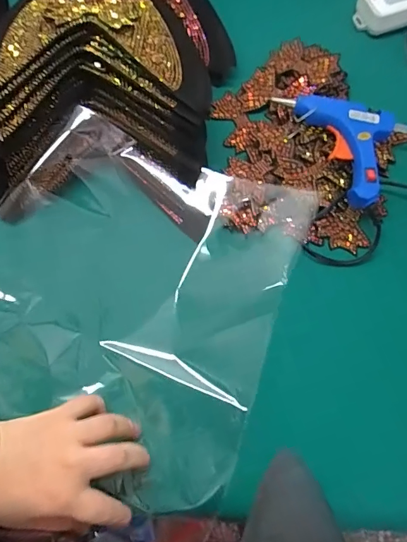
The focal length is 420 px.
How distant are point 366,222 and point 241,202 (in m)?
0.13

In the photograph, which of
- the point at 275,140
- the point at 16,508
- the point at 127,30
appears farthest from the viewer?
the point at 275,140

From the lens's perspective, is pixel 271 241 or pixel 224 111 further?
pixel 224 111

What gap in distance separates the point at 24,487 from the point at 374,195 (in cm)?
38.3

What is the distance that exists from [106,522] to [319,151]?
38.7cm

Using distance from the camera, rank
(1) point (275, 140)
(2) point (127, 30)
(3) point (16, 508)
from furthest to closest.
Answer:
(1) point (275, 140) → (2) point (127, 30) → (3) point (16, 508)

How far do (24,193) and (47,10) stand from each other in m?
0.18

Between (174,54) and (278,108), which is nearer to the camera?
(174,54)

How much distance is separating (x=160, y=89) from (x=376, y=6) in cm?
29.6

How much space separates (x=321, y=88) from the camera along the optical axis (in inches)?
18.26

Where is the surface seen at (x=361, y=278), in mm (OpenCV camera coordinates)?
(154, 7, 411)

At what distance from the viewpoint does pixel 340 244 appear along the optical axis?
16.70 inches

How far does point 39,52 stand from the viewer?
38.3cm

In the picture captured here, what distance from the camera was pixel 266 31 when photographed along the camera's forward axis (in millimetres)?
645

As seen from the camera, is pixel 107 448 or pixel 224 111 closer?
pixel 107 448

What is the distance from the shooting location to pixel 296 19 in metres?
0.63

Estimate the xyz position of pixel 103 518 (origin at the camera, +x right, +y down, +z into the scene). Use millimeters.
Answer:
(-75, 187, 317)

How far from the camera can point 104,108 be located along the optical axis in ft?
1.37

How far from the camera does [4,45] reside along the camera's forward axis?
15.57 inches

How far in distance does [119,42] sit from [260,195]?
19.3 centimetres

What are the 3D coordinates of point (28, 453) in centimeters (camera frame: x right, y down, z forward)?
(-12.9, 13.5, 31.1)

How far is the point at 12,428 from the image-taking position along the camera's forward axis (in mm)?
325

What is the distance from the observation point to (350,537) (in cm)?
102.2
